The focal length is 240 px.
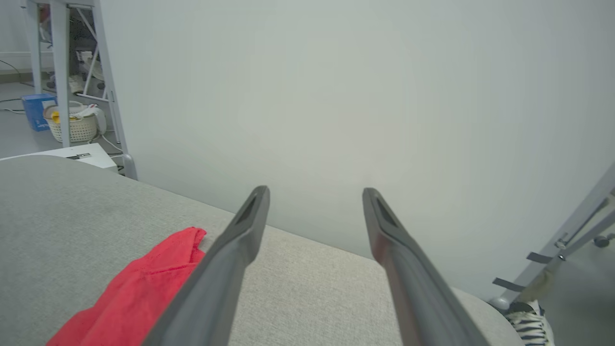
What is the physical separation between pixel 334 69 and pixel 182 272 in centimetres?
39.6

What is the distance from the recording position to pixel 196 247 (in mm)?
333

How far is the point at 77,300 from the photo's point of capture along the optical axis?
0.809 ft

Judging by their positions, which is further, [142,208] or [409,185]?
[409,185]

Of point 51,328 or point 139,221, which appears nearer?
point 51,328

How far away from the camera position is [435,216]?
0.48m

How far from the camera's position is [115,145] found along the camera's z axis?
4.037ft

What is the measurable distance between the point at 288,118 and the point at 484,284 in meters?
0.56

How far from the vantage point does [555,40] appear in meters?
0.31

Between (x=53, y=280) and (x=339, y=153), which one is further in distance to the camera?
(x=339, y=153)

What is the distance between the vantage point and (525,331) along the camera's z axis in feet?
1.73

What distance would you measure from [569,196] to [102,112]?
1834mm

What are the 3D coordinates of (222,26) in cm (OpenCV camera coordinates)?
(-16.8, -29.2, 47.2)

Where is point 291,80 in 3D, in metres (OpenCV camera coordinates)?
(-0.028, -0.179, 0.465)

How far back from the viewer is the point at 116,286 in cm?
25.9

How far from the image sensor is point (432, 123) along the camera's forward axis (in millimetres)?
410

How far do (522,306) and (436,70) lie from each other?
0.63 m

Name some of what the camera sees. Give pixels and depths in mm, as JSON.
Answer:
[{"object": "garment", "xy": [139, 293], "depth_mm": 251}]
